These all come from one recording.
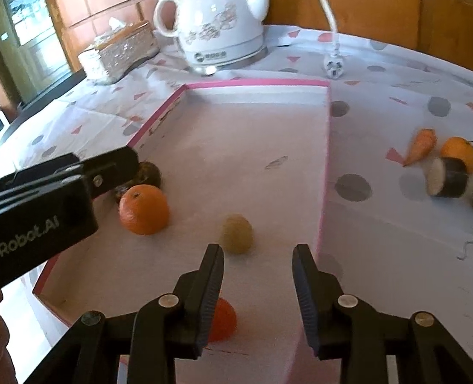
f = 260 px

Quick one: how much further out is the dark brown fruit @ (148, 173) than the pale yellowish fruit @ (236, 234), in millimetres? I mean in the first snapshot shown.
58
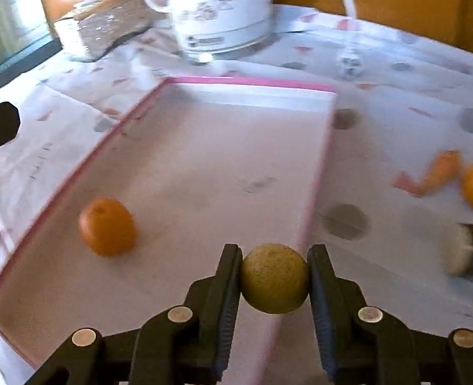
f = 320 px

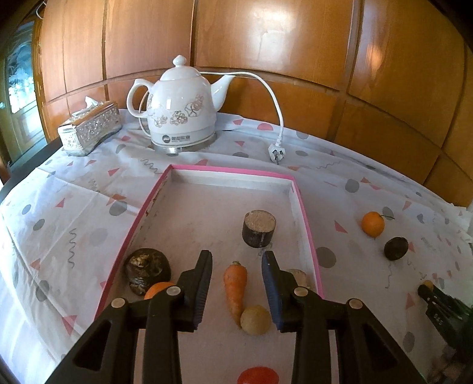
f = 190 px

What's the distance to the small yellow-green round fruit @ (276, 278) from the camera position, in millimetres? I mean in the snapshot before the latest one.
103
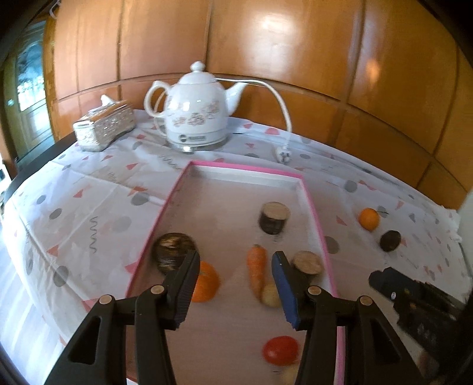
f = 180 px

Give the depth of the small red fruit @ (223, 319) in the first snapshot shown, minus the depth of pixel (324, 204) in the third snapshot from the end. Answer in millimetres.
-94
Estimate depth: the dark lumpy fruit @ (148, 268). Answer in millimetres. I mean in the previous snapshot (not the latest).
142
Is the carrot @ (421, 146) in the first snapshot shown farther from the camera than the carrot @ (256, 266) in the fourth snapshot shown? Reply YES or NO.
YES
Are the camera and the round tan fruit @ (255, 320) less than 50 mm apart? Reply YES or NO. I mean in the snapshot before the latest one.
NO
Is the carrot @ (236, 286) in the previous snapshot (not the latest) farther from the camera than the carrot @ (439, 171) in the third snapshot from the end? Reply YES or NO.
NO
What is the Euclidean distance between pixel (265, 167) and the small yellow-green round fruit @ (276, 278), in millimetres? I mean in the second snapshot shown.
157
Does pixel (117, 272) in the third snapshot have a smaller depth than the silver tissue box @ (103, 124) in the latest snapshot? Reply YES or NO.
YES
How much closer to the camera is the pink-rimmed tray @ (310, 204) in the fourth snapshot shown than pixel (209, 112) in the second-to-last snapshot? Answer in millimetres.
107
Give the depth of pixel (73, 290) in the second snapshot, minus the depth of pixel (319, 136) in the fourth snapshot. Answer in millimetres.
-239
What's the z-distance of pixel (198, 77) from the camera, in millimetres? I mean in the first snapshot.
407
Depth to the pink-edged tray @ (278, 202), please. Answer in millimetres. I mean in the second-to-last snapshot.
257
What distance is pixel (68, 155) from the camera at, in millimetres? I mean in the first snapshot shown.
153
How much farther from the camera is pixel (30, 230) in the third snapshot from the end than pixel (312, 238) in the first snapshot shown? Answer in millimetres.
31
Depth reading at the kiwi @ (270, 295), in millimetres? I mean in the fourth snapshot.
149
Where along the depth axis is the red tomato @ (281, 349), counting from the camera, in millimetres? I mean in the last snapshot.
107
